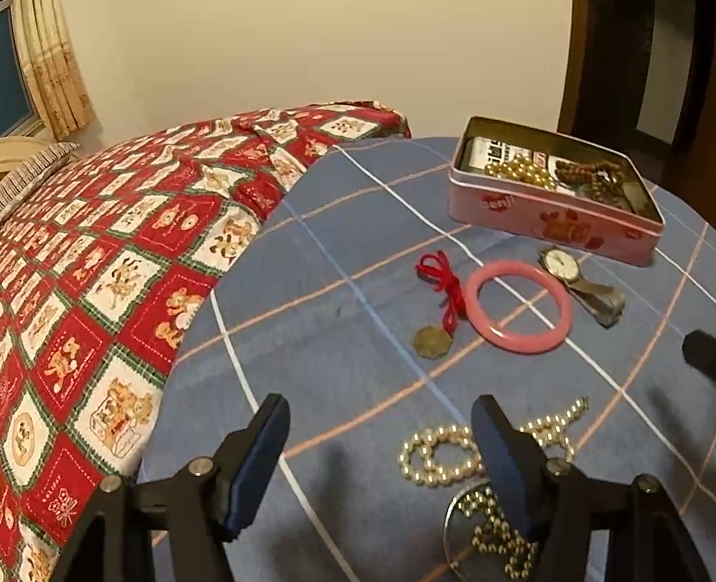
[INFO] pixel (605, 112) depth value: 192.8cm
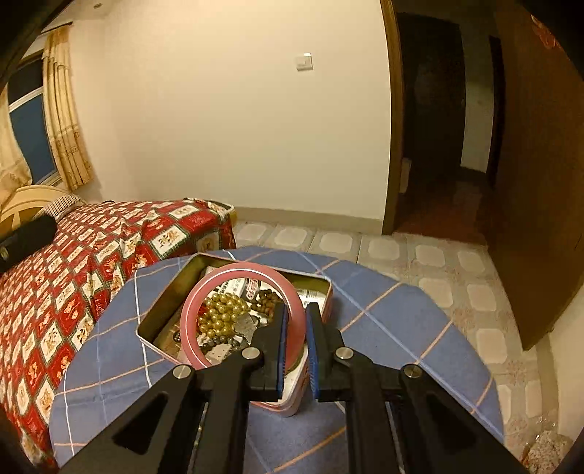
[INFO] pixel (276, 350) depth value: 8.1cm
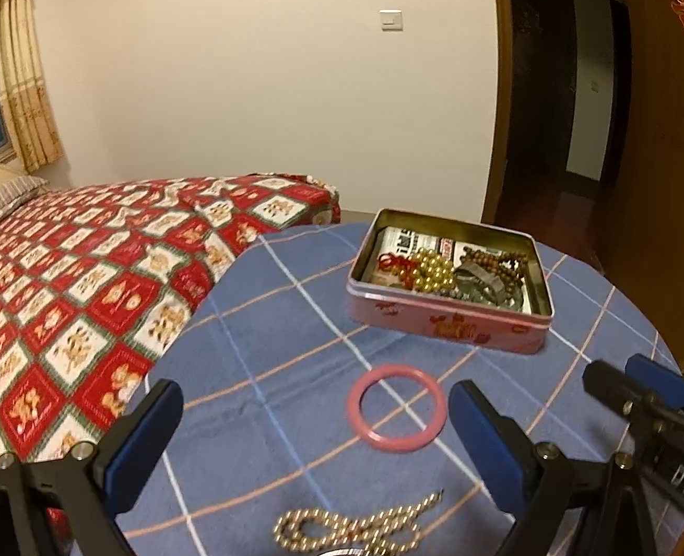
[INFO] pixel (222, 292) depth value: 33.4cm
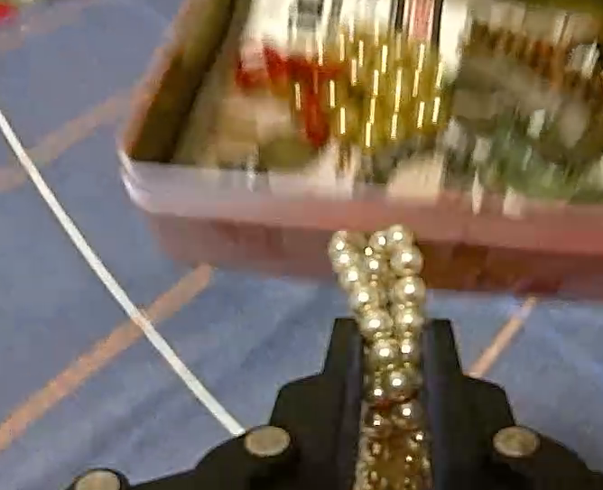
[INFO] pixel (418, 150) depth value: 20.5cm
